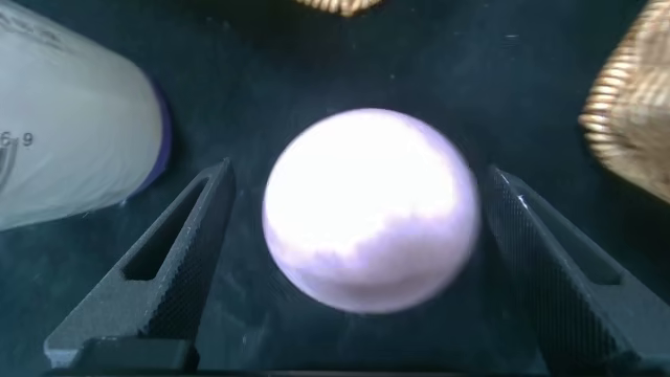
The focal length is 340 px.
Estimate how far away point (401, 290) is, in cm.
8.4
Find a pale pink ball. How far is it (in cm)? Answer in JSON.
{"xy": [371, 203], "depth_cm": 8.4}
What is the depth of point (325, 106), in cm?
13.1
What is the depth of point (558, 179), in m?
0.127
